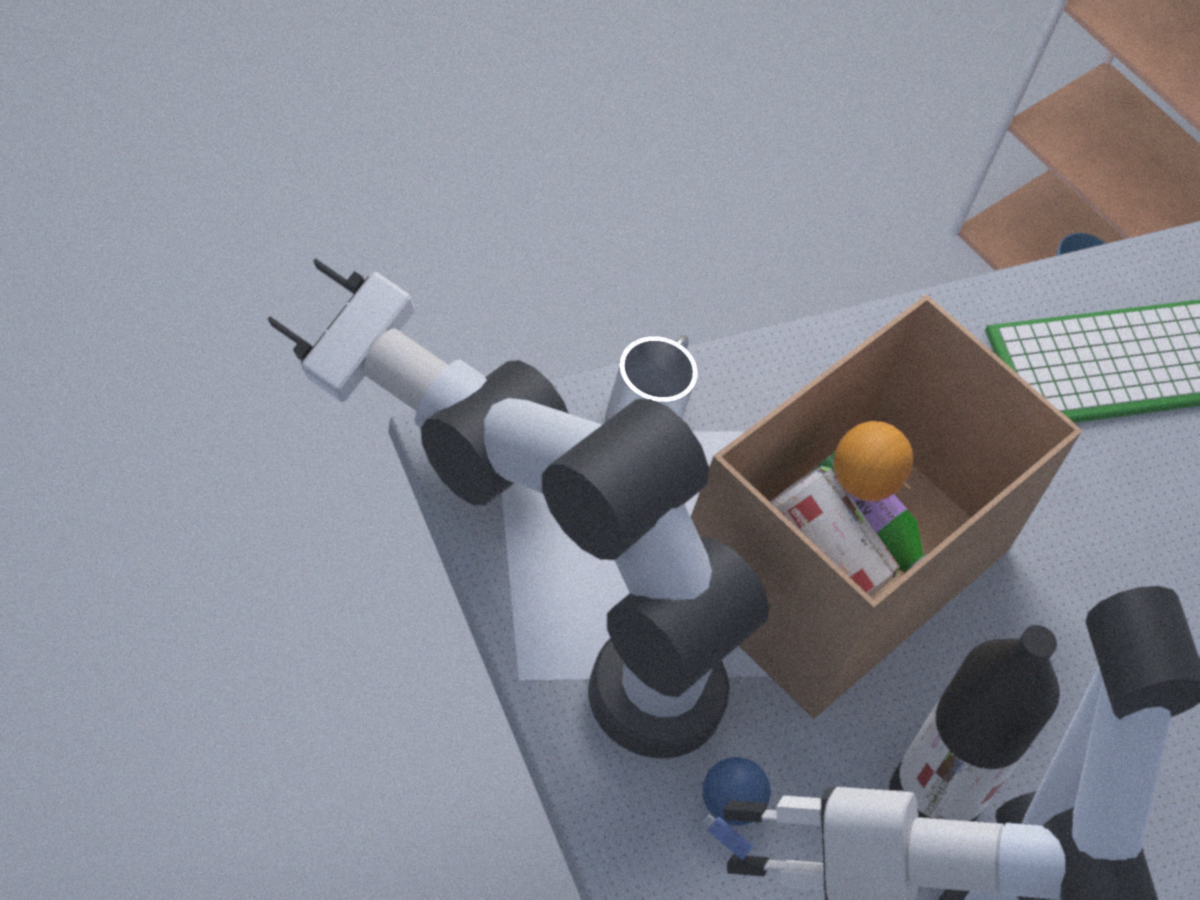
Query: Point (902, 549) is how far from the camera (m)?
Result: 2.18 metres
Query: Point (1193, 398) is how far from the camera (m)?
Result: 2.45 metres
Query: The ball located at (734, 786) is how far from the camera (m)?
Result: 2.06 metres
